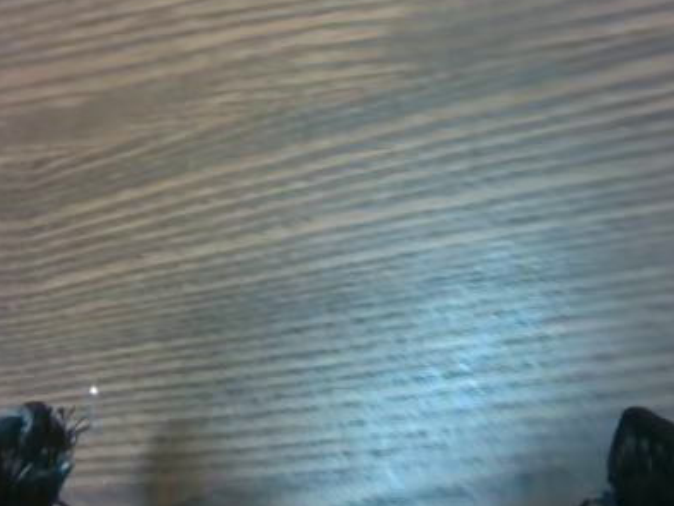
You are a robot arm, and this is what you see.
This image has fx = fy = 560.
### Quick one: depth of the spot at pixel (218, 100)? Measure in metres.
The camera is 0.154 m from the spot at pixel (218, 100).

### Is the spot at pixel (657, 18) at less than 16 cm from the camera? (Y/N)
Y

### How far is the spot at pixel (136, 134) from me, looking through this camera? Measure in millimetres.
It's roughly 157 mm from the lens.

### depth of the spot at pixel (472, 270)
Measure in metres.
0.118 m, roughly.

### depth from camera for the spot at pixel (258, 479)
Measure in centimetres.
Its depth is about 11.5 cm.

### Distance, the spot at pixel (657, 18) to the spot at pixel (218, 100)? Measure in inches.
It's about 4.4 in.

